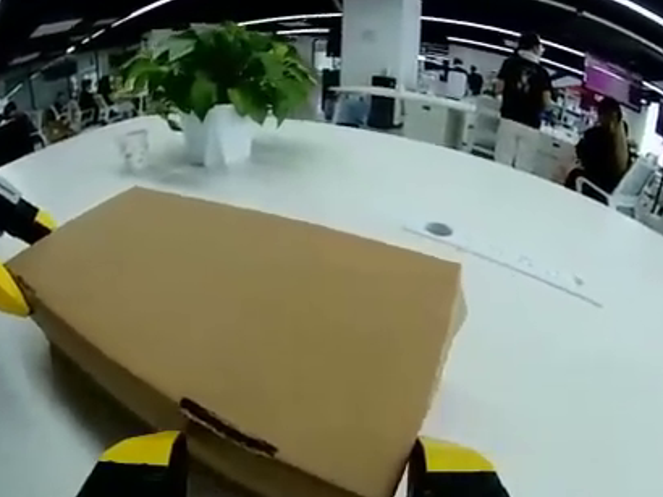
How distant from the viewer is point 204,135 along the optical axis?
60.6cm

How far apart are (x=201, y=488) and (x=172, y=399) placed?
0.098 meters

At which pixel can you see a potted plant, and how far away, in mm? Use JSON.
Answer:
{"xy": [220, 80], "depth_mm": 531}

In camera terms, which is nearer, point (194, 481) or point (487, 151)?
point (194, 481)

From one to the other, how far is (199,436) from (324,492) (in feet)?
0.161

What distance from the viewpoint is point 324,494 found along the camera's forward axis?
3.40 inches

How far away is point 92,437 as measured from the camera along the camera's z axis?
0.159 meters

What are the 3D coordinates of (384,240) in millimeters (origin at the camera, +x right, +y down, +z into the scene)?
(64, -10, 416)

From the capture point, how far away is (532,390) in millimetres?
224

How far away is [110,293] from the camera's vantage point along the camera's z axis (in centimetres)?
14.6

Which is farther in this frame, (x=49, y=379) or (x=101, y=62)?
(x=101, y=62)

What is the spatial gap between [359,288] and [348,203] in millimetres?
361

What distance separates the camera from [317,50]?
5.537 meters

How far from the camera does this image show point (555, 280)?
0.368 m

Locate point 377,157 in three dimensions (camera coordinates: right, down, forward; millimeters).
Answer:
(107, -206, 755)

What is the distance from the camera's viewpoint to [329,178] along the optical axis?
606 mm

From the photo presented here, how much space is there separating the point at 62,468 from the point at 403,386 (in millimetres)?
215
